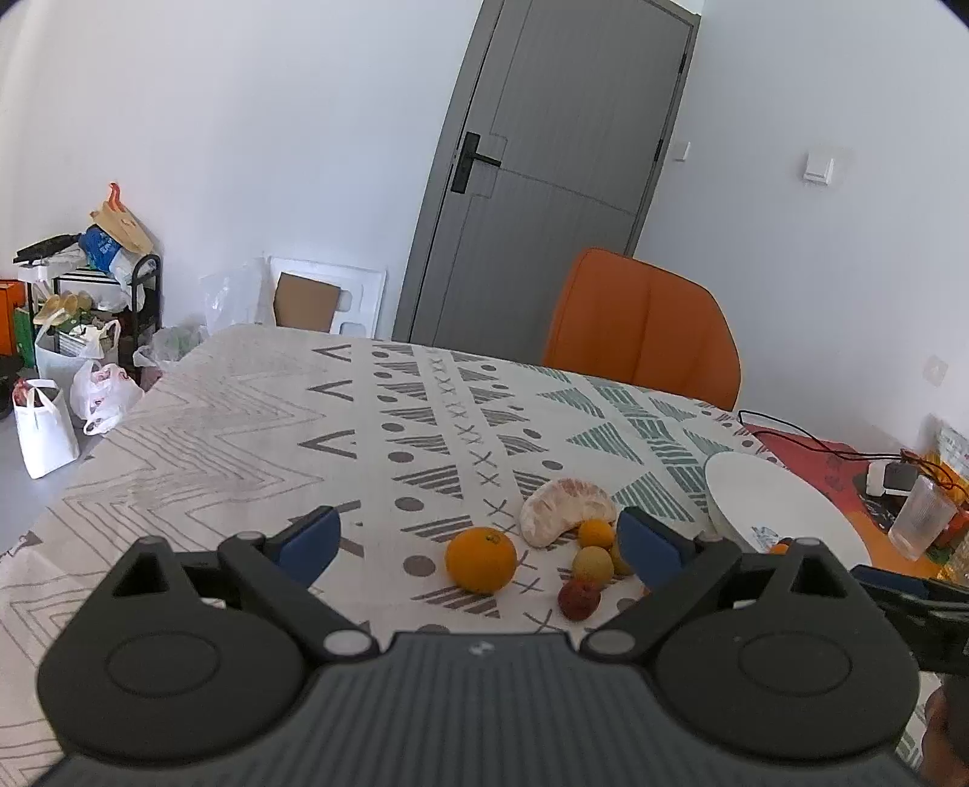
Q: What's the minimum gripper opening that fits around the large orange at (481, 559)? Report lengths in cm. Format: JSON
A: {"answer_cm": 3.9}
Q: distance the small red fruit at (579, 597) and the small orange fruit at (596, 532)
Report lengths in cm. Format: JSON
A: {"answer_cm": 6.1}
Q: In this picture, how far from the camera is the yellow-green fruit at (592, 563)? Report lengths in cm. Format: JSON
A: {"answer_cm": 25.3}
